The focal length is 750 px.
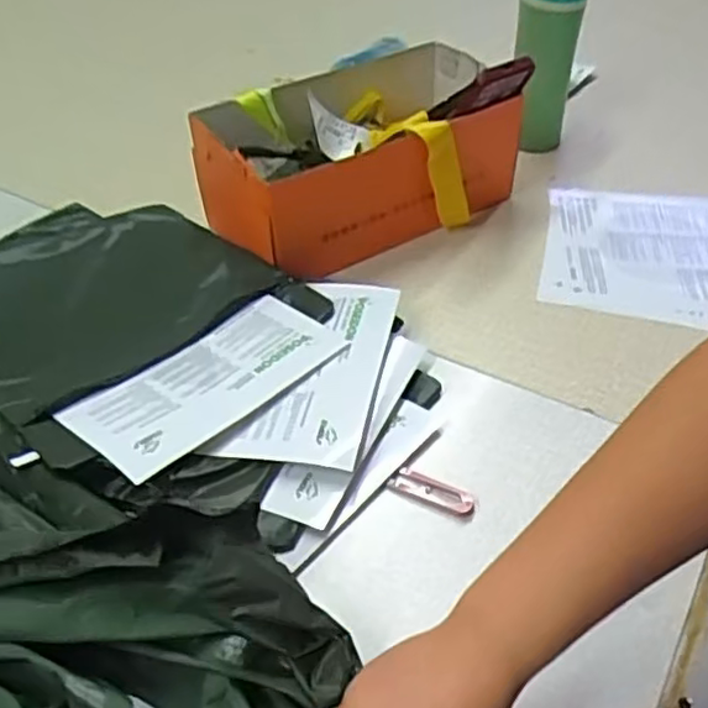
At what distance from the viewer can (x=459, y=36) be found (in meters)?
2.294

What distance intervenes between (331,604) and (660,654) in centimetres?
22.8

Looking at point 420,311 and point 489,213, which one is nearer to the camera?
point 420,311

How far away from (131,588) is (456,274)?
47.5 cm

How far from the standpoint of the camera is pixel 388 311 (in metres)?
0.699

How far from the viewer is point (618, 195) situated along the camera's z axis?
36.76 inches

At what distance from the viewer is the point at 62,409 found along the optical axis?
0.607m

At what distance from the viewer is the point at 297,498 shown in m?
0.561

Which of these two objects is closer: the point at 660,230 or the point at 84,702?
the point at 84,702

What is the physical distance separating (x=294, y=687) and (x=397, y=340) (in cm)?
33.4

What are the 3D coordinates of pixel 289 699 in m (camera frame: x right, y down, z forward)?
(-0.040, 0.213, 0.441)

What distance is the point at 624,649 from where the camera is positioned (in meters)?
0.469

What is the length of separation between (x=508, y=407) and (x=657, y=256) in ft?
1.012

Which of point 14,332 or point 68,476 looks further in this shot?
point 14,332

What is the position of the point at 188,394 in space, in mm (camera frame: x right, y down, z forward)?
(-129, 35, 616)

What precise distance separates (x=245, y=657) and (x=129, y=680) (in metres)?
0.082

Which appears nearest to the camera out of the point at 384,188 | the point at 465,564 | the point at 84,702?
the point at 84,702

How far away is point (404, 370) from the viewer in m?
0.666

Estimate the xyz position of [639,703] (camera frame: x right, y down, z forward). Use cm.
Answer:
(18.6, 22.6, 44.4)

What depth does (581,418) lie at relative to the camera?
638 mm

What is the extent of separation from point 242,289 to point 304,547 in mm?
272

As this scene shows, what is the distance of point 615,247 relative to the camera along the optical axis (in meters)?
0.845

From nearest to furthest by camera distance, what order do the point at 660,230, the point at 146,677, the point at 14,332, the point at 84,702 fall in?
the point at 84,702 → the point at 146,677 → the point at 14,332 → the point at 660,230
